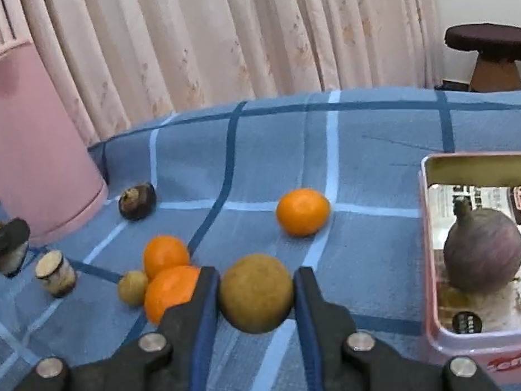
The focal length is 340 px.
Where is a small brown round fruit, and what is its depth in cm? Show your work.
Location: (256, 289)
Edges: (229, 321), (284, 266)
Apparent span = √((284 - 229)² + (321 - 266)²) = 78 px
True span ≈ 2.7 cm
Depth = focal length · true span / apparent span = 340 · 2.7 / 78 = 11.8 cm
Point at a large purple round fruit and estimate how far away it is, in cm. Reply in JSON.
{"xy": [482, 247], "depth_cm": 14.8}
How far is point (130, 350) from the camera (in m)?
0.07
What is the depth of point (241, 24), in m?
1.19
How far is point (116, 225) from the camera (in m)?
0.35
